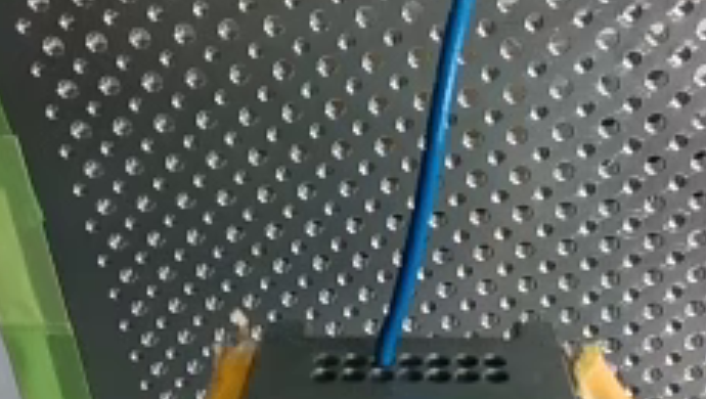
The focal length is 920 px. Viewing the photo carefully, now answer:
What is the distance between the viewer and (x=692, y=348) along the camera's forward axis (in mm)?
455

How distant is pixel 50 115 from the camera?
1.432 feet

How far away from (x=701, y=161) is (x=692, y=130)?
16 millimetres

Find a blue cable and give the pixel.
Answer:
(443, 99)

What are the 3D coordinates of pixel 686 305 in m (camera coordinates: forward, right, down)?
(0.443, 0.163, 0.052)

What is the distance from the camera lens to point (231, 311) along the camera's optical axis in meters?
0.477

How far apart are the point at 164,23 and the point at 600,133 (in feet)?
0.644

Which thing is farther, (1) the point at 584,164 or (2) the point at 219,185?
(2) the point at 219,185

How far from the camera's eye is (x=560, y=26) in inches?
15.25

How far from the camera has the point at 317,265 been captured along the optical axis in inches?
18.12

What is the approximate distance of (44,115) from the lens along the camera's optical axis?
43.7cm

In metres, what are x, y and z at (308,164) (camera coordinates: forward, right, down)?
(0.432, -0.021, -0.016)

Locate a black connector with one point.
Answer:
(412,388)

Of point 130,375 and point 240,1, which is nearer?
point 240,1

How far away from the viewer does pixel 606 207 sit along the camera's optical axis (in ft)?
1.391

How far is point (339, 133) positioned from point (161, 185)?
9.3 cm

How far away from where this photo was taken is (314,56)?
407 mm

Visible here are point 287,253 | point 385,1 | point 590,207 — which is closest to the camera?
point 385,1

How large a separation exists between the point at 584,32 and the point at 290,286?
189mm
